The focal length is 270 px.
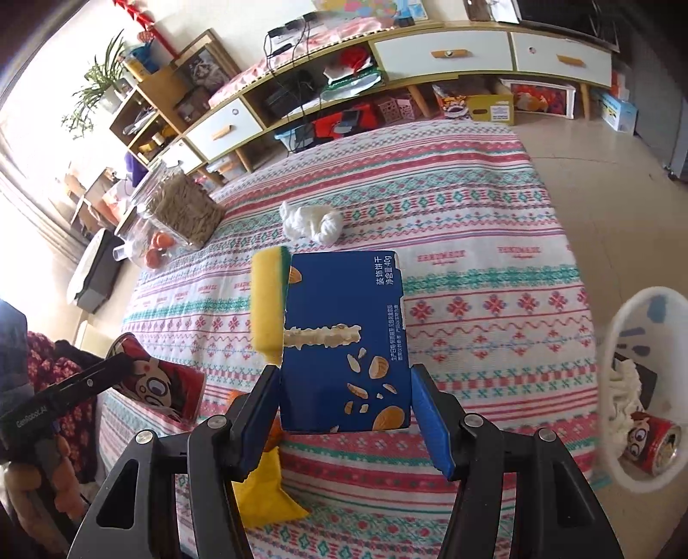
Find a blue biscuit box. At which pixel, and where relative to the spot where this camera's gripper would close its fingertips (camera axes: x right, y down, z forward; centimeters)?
(344, 310), offset (-0.2, -3.3, -1.1)

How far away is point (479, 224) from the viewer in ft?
0.661

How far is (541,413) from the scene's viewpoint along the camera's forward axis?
0.419ft

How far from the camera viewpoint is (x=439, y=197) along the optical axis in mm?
230

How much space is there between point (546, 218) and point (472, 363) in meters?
0.155

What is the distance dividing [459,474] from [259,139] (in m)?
1.476

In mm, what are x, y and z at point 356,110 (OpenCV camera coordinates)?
(40, -712, 794)

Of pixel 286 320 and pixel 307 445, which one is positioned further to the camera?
pixel 307 445

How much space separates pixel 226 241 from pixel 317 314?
281 millimetres

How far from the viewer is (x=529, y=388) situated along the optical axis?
0.138 metres

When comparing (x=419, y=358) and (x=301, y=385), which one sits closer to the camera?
(x=301, y=385)

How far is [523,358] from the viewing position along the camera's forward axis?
0.483 feet

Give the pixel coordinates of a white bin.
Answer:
(637,310)

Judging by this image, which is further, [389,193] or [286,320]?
[389,193]

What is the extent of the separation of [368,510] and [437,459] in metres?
0.115

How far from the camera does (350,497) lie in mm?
148

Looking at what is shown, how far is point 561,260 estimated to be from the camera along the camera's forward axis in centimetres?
16.3

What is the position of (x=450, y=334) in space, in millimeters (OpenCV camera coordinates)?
(73, 23, 175)

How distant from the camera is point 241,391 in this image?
0.224 m
